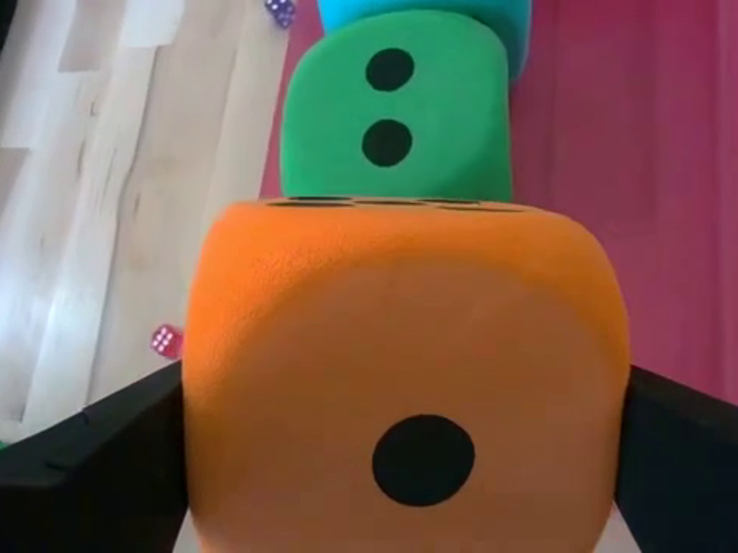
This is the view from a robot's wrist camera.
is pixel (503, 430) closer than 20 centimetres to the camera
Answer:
Yes.
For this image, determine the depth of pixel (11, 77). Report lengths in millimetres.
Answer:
325 millimetres.
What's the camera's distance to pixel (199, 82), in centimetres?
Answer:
28.9 centimetres.
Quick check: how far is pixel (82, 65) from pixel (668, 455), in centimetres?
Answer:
36.8 centimetres.
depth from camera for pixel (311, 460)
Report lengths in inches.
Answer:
3.2 inches.
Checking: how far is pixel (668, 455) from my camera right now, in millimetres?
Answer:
79 millimetres.
